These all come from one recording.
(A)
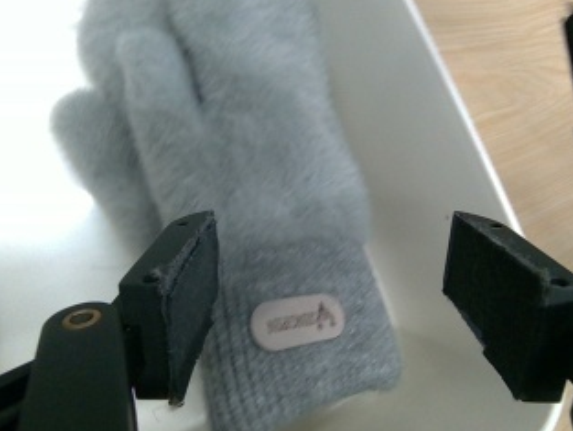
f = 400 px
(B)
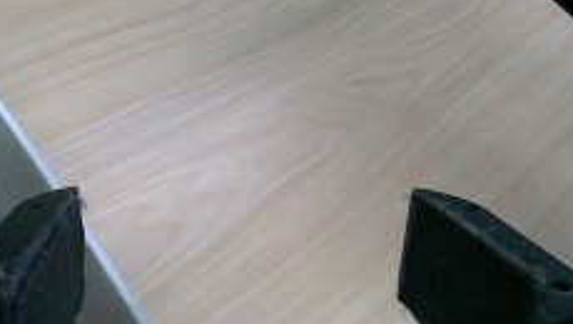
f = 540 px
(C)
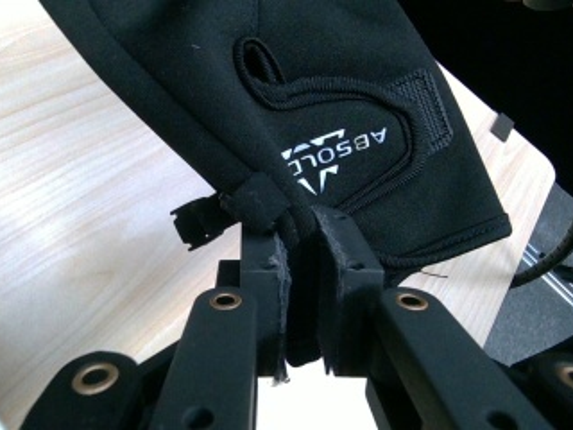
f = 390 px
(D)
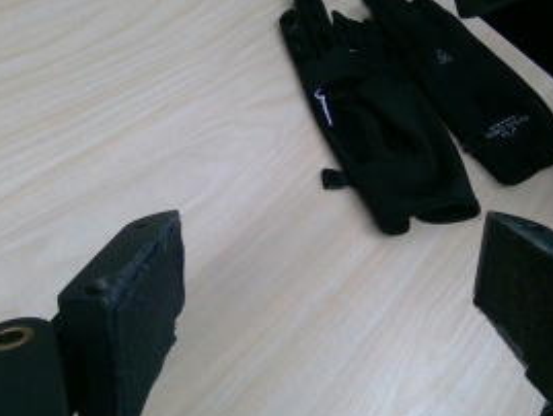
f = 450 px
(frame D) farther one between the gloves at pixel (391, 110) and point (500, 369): The gloves at pixel (391, 110).
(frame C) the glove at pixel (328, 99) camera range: 9.7 cm.
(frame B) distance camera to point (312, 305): 29.6 cm.
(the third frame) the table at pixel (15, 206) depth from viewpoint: 23.2 cm.
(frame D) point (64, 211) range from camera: 23.4 cm.
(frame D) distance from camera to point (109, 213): 24.0 cm.
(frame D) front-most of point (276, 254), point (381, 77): Point (276, 254).
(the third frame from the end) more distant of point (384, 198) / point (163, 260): Point (384, 198).
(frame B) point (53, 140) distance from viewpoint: 28.6 cm.
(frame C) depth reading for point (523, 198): 42.8 cm.
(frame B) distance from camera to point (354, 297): 30.9 cm.
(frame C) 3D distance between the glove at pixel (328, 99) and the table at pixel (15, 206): 22.7 cm.
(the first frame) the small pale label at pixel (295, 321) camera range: 13.6 cm.
